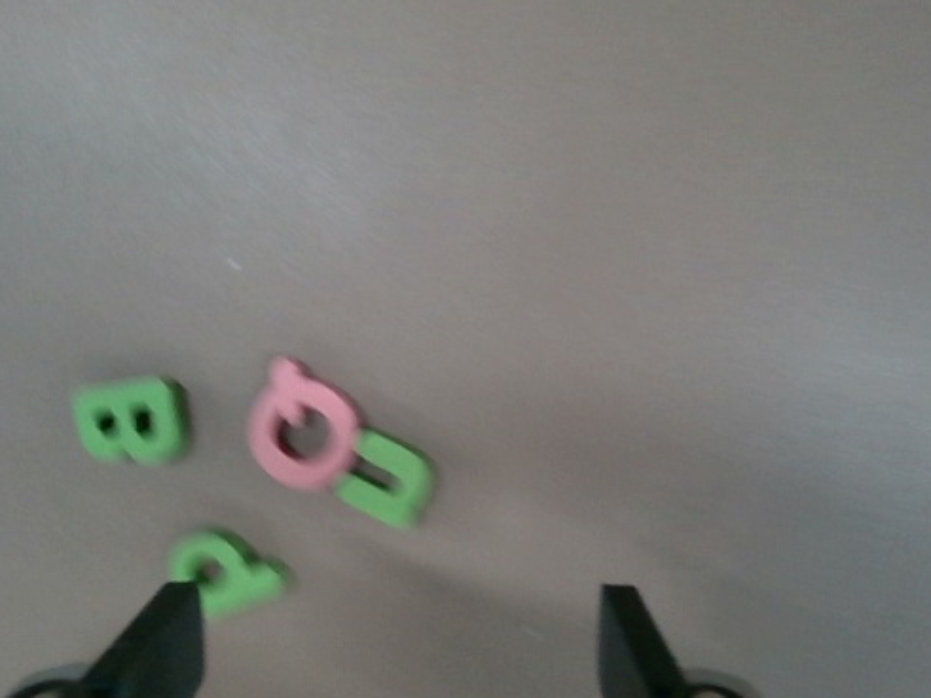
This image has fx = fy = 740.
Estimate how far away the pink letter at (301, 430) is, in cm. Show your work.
True size ≈ 3.5 cm
Opposite edges: (257, 398), (350, 466)
Size in the image = √((350 − 257)² + (466 − 398)²) = 115 px
Depth = focal length × true size / size in the image = 740 × 3.5 / 115 = 22.5 cm
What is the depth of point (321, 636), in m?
0.233
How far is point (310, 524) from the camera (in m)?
0.230
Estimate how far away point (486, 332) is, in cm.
22.1
